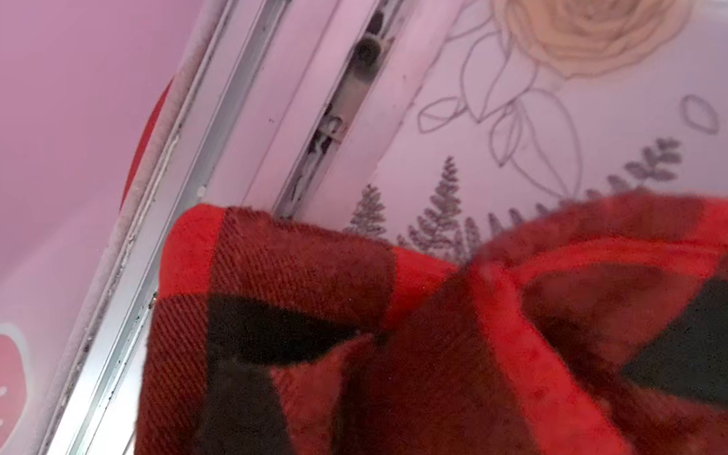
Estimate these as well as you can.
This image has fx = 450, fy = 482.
What's the range from the camera to pixel [240, 13]?
Approx. 11.6 cm.
Distance of pixel [187, 179] from the lens?
Approx. 11.8 cm.
Say the depth of pixel [463, 147].
Approx. 11.8 cm.
How far off is pixel [591, 223] from whoever took this picture?
Approx. 11.5 cm.
Need depth of pixel [460, 187] from the camera.
Approx. 11.9 cm.
How much distance separates the camera from pixel [623, 187]?
Approx. 12.0 cm.
Tell me the distance between pixel [623, 187] and pixel [460, 187].
Approx. 3.3 cm.
